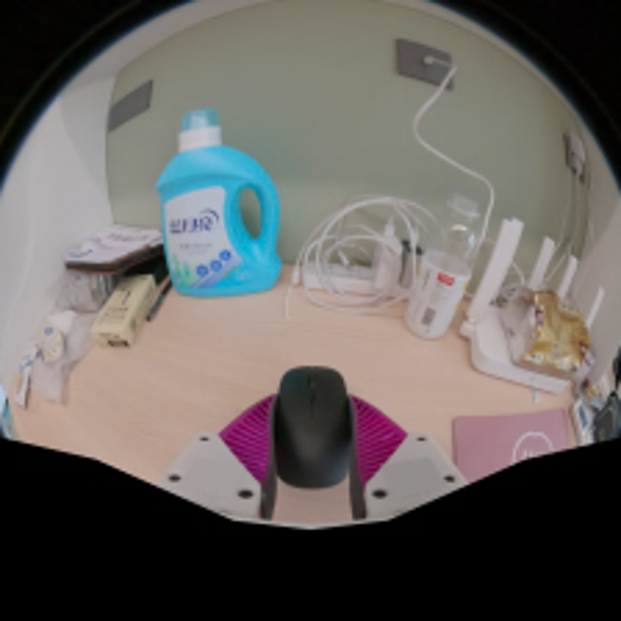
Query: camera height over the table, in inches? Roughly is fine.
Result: 8
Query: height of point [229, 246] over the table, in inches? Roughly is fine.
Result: 3
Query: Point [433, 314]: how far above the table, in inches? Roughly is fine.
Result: 2
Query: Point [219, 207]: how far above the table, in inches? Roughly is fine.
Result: 5
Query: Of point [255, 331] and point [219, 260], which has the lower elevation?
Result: point [255, 331]
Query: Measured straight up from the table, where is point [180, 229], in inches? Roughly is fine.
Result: 5
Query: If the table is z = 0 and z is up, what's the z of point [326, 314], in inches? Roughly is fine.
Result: 0
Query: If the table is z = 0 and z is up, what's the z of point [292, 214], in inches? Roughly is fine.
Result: 4
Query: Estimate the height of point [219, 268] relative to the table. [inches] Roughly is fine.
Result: 2
